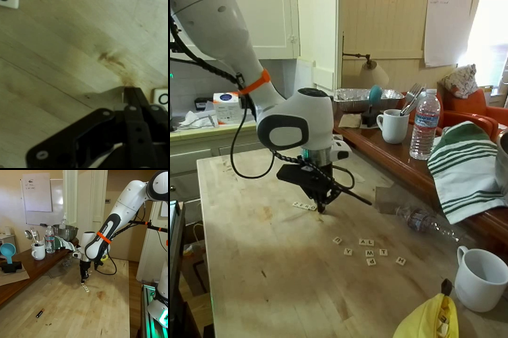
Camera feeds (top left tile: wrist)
**Question:** Which lies at a shorter distance from the camera: the spot at pixel (55,130) or the spot at pixel (108,12)?
**Answer:** spot at pixel (108,12)

**Question:** The spot at pixel (108,12) to the spot at pixel (107,57), how far? Answer in centimeters. Leave out the unit.
**Answer:** 3.6

**Question:** Is it the case that the spot at pixel (152,85) is closer to the camera than the spot at pixel (24,163)? Return a boolean.
**Answer:** False

**Question:** From where this photo was taken, how far away is the spot at pixel (44,136)? Answer in centimeters. Leave out the unit.
**Answer:** 20.1

**Question:** Tell me the distance from the camera to the spot at pixel (107,57). Answer in centimeters. Leave out the unit.
**Answer:** 15.9

